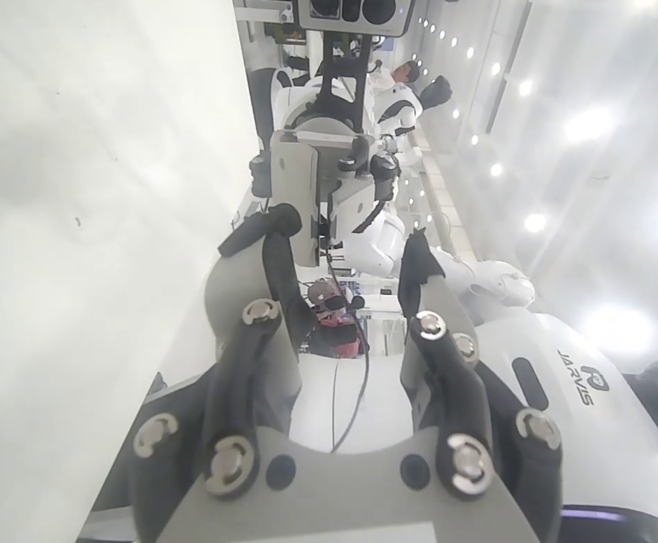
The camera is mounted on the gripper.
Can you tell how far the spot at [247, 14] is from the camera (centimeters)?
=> 175.1 centimeters
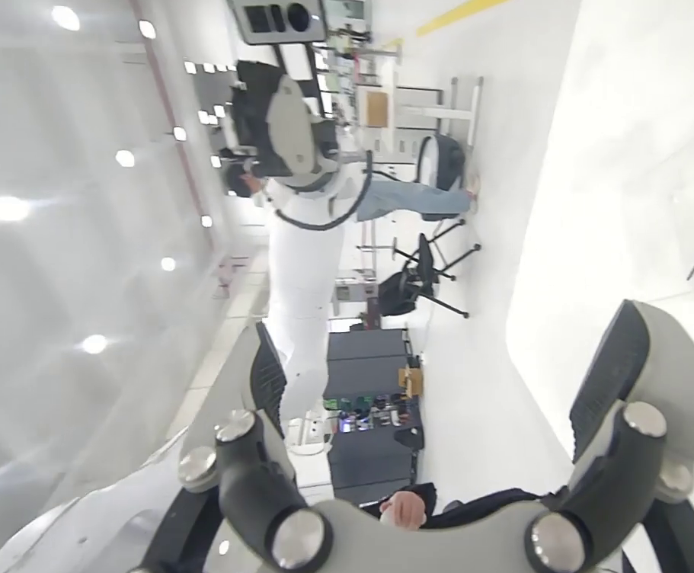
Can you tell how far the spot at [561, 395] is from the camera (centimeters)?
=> 35.2 centimeters
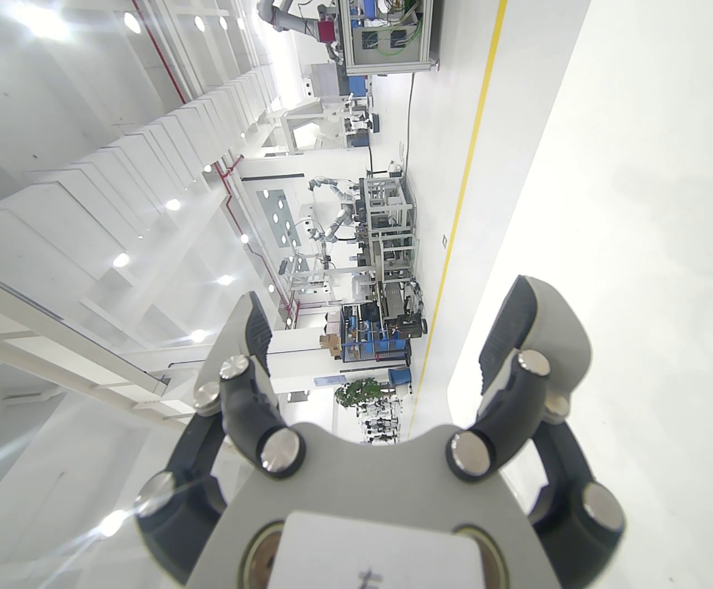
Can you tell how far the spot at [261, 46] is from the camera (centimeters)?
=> 556.0 centimeters
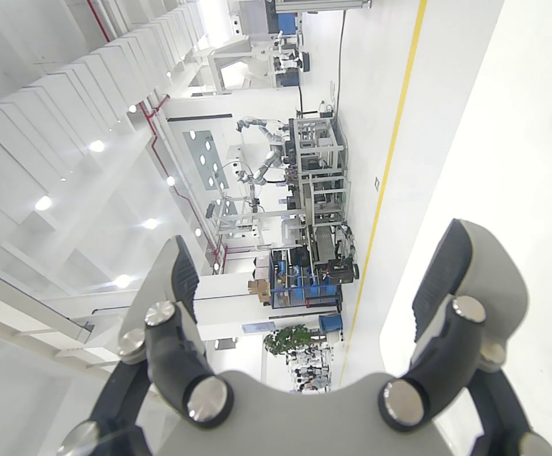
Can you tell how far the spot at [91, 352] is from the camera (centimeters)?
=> 508.1 centimeters
